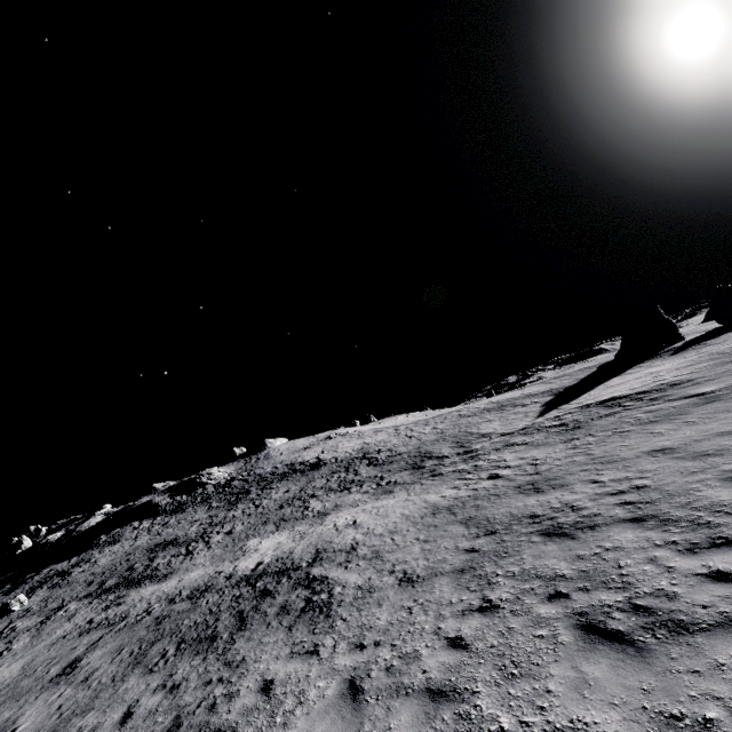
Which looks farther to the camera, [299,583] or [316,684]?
[299,583]

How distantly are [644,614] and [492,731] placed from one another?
272cm

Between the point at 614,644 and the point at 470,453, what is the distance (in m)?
21.7

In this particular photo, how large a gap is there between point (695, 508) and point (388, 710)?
712 cm

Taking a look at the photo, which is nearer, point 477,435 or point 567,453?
point 567,453

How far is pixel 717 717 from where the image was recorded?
3504 mm

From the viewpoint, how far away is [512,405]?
41.9 m

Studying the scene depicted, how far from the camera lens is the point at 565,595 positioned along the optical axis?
6.42m

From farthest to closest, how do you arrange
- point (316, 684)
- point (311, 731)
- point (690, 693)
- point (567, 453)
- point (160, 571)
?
point (160, 571) > point (567, 453) > point (316, 684) > point (311, 731) > point (690, 693)

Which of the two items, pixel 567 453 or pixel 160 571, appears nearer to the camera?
pixel 567 453

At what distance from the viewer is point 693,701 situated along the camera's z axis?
12.3 feet

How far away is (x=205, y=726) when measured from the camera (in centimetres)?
689

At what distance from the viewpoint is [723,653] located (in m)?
4.12

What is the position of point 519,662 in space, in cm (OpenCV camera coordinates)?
(222, 428, 528)

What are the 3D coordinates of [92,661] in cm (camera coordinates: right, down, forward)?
(-1012, 1092, 1352)

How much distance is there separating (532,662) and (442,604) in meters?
3.02

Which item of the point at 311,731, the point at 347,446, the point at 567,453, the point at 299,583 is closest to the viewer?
the point at 311,731

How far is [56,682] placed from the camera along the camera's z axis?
12.8 metres

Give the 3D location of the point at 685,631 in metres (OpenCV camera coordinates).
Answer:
(4.04, 3.36, 4.62)

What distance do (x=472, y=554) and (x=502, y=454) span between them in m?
12.1

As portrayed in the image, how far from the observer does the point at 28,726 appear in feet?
33.6

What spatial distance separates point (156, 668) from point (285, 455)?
5049cm

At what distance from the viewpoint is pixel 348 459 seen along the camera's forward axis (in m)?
42.1
